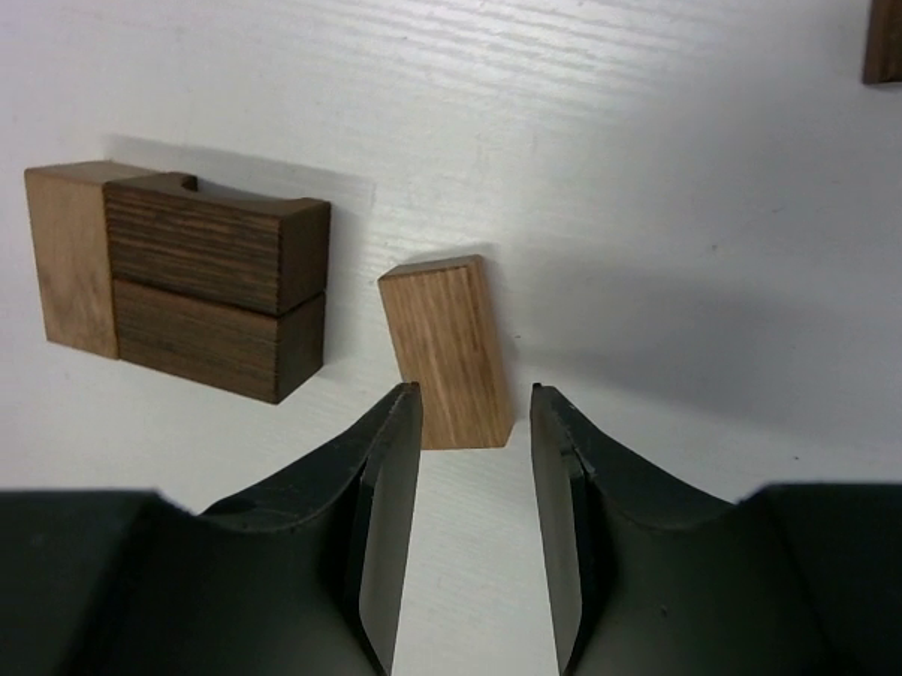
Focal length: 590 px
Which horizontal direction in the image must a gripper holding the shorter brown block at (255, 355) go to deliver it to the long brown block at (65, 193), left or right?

left

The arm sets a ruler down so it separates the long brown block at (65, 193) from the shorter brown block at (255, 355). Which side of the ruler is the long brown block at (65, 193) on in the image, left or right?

left

